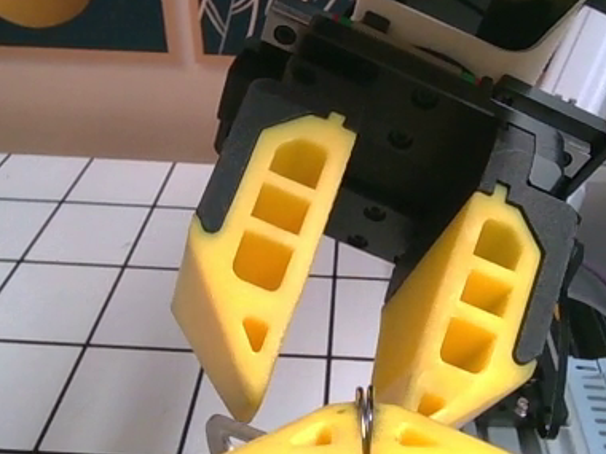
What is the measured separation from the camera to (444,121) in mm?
156

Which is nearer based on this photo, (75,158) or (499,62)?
(499,62)

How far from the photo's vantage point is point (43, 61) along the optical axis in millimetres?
782

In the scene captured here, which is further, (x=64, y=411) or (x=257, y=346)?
(x=64, y=411)

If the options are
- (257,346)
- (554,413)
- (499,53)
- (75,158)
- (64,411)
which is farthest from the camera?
(75,158)

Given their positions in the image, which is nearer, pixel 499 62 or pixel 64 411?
pixel 499 62

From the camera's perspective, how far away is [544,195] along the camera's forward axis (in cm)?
14.4

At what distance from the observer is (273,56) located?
16.9 centimetres

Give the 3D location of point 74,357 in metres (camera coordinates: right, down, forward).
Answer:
(-0.183, 0.105, 0.524)

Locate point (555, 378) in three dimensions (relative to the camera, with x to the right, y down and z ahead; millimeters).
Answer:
(184, 110, 449)

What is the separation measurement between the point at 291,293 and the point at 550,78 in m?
0.37

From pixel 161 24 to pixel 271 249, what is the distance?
0.68 m

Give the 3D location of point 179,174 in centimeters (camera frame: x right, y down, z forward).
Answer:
(-14.2, -6.2, 74.6)

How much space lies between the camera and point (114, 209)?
2.260 feet

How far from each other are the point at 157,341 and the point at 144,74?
37.8 centimetres

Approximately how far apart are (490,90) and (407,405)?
8.2 centimetres

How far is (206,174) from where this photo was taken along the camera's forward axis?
0.74 m

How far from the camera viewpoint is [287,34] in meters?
0.16

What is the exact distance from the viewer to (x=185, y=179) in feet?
2.42

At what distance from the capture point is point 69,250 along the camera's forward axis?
24.96 inches

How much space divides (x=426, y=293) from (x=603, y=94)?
347 millimetres

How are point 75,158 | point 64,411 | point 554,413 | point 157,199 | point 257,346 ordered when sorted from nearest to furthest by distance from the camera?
point 257,346, point 554,413, point 64,411, point 157,199, point 75,158

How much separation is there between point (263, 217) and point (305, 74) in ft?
0.12
